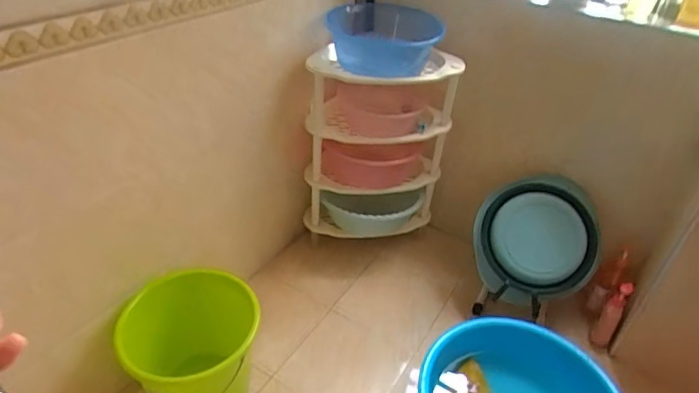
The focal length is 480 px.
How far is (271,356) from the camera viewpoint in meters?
1.402

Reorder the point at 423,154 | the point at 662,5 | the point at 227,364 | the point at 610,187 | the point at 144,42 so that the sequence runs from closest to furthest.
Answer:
1. the point at 144,42
2. the point at 227,364
3. the point at 662,5
4. the point at 423,154
5. the point at 610,187

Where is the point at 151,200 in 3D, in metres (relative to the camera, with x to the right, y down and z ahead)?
(-0.487, 0.010, 1.174)

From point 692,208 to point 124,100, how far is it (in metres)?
1.427

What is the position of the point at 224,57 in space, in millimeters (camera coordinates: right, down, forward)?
(-307, -340, 1167)

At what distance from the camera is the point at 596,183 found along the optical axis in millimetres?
1863

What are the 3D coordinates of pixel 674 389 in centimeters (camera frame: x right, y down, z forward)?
(88.3, 52.2, 129.5)

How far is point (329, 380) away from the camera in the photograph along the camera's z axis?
4.451 feet

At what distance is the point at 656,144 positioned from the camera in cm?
166.5

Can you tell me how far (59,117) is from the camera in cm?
87.7

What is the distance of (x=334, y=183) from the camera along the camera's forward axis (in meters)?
1.603

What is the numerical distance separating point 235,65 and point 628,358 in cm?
137.9

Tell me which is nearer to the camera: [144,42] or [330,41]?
[144,42]

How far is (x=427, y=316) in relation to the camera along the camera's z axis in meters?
1.584

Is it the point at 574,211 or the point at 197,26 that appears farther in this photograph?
the point at 574,211

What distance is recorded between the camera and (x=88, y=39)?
2.761ft

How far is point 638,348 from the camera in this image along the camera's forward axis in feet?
4.495

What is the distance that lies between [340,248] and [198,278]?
2.305ft

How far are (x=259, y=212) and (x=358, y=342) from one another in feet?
1.819

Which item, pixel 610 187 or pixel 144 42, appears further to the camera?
pixel 610 187

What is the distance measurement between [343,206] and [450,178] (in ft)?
1.817

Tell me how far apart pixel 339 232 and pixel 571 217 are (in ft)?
2.458

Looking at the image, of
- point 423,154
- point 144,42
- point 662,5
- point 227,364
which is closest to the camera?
point 144,42
